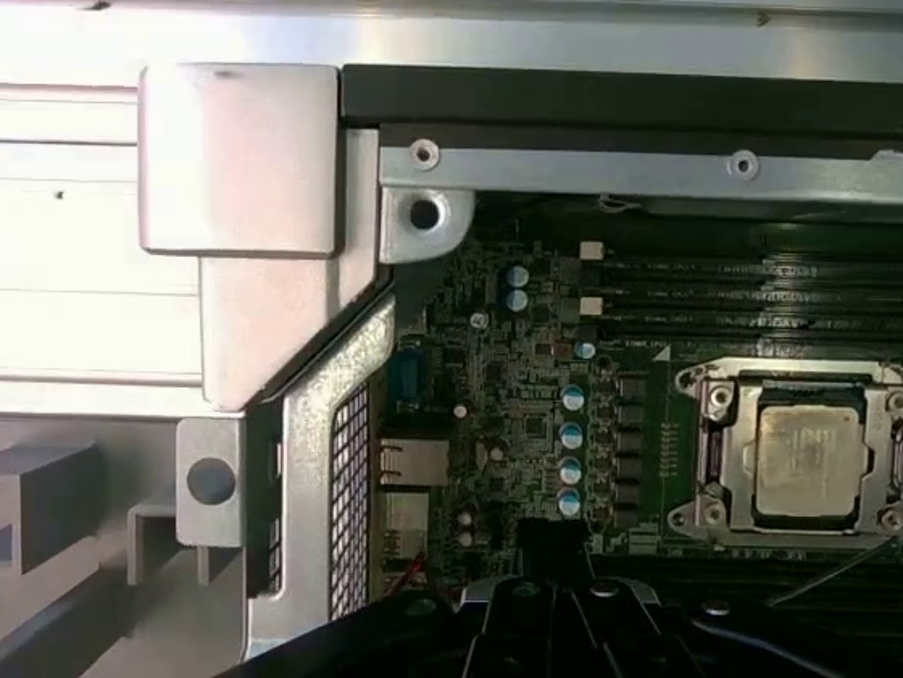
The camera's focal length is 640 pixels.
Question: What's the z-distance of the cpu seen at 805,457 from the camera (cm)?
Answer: Approx. 24.4 cm.

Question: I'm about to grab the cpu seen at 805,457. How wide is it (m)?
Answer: Approx. 0.043 m.

